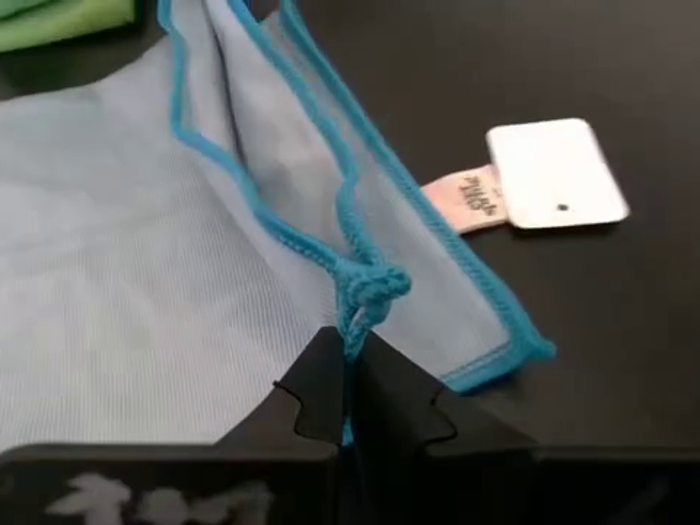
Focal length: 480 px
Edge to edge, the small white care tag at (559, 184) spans 3.5 cm.
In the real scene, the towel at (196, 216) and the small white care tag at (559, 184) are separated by 12.8 cm, point to point.
